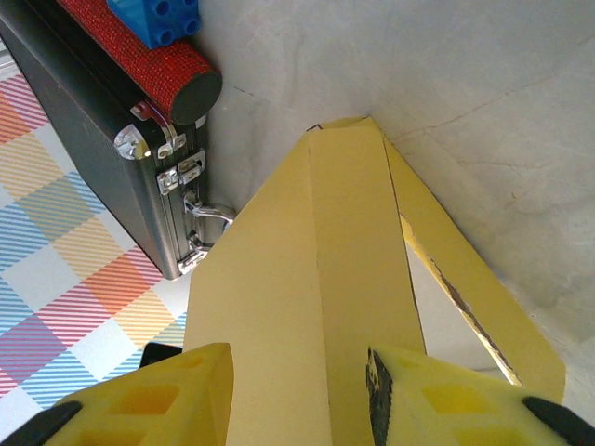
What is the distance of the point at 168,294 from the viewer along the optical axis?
2.468 ft

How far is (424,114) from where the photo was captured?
0.132 meters

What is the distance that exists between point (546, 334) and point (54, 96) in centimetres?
34.5

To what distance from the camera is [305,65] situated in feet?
0.527

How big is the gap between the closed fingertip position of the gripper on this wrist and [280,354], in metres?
0.040

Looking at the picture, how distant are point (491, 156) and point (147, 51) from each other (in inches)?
7.05

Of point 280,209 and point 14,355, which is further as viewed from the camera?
point 14,355

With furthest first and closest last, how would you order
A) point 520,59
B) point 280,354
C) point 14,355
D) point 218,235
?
point 14,355 > point 218,235 > point 280,354 > point 520,59

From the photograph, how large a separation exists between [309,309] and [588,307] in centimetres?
10.1

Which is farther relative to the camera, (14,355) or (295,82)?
(14,355)

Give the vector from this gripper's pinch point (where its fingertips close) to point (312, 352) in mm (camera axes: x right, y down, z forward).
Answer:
(4, 3, 17)

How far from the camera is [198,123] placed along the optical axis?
0.242 m

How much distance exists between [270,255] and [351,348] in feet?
0.210

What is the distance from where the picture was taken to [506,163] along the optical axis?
120 millimetres

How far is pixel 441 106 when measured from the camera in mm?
125

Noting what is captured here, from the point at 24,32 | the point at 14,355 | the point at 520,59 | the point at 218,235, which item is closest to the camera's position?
the point at 520,59

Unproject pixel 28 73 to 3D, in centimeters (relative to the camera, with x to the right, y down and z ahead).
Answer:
(-22.2, -12.6, 30.3)

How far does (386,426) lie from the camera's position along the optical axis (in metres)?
0.075

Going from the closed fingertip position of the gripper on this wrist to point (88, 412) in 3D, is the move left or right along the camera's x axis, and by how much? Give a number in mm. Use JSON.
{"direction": "left", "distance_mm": 36}

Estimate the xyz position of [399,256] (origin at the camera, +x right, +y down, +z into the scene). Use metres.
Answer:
(0.032, 0.010, 0.112)

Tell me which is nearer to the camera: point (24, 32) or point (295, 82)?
point (295, 82)

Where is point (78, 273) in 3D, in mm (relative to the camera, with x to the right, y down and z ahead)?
(-393, 90, 664)

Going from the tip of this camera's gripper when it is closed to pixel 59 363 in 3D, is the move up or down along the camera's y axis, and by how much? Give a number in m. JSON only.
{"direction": "down", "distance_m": 0.215}

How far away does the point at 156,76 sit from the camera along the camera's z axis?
0.198 metres

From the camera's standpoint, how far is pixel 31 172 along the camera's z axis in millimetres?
624

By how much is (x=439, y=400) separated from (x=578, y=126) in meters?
0.084

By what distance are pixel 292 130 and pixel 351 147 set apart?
0.232ft
